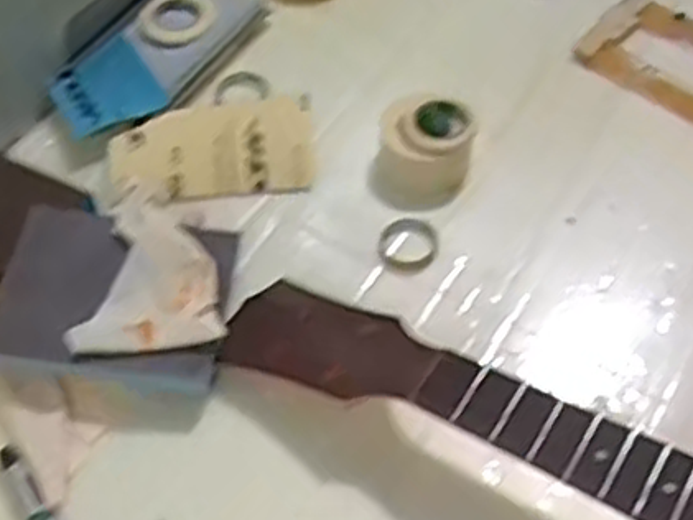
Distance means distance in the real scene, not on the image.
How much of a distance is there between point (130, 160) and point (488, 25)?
0.262m

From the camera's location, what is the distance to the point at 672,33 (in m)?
0.683

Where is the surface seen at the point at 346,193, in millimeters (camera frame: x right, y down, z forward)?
(0, -40, 609)

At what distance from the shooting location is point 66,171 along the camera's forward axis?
64.0cm

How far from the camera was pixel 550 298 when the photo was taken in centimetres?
56.9

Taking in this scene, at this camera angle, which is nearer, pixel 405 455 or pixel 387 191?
pixel 405 455

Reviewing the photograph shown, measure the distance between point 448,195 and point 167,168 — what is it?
6.82 inches

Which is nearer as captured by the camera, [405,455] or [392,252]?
[405,455]

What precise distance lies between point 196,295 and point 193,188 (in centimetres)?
10.7

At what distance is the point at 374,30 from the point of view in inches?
28.48

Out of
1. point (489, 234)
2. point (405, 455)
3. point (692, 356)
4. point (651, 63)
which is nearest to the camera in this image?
point (405, 455)

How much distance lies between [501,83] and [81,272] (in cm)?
30.0

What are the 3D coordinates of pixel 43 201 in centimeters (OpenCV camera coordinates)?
(-17.8, -3.4, 60.4)

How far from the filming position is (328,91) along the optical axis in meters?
0.673

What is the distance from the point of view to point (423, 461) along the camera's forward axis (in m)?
0.492

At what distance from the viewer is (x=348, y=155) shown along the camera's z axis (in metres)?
0.620

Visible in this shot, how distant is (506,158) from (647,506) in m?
0.260

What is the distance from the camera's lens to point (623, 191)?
0.595m

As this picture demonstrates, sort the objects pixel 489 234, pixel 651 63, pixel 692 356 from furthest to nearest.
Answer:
pixel 651 63
pixel 489 234
pixel 692 356

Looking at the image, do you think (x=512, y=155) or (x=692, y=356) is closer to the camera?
(x=692, y=356)

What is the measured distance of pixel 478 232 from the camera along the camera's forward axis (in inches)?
23.71

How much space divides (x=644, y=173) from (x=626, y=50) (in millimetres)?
121

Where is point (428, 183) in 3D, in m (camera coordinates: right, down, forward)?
(0.050, -0.046, 0.614)
